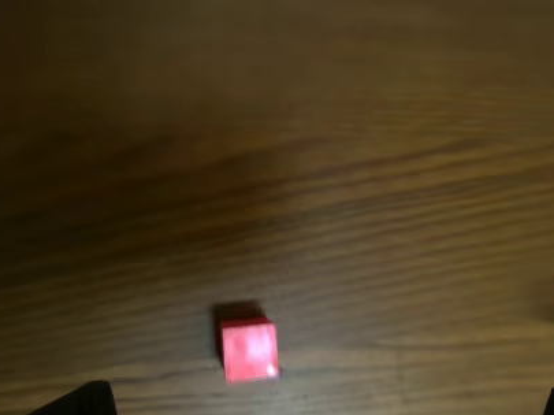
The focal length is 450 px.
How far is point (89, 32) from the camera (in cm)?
24.6
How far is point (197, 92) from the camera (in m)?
0.259
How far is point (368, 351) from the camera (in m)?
0.271
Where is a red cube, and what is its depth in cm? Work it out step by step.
Position in the image: (248, 336)
Edges: (247, 321), (252, 379)
Size in pixels = √((252 - 247)² + (379 - 321)²) = 58 px
Real size ≈ 3.0 cm
Depth = focal length · real size / size in pixels = 450 · 3.0 / 58 = 23.3 cm
